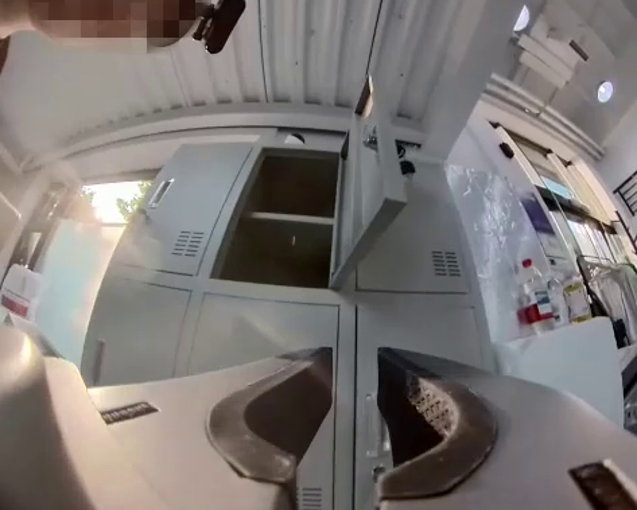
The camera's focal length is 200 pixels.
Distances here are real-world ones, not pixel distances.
From the spot at 229,234 to the spot at 240,225 it is 5.3 cm.
Depth comparison of the spot at 181,163 and the spot at 389,326: the farther is the spot at 181,163.
The z-distance from the camera to the spot at 481,207 is 56.9 cm.
The distance separating the spot at 296,137 and the spot at 181,163 is roughly 38.5 cm.
The 3D distance between the spot at 513,106 and the spot at 481,207 comes to 406.3 cm.
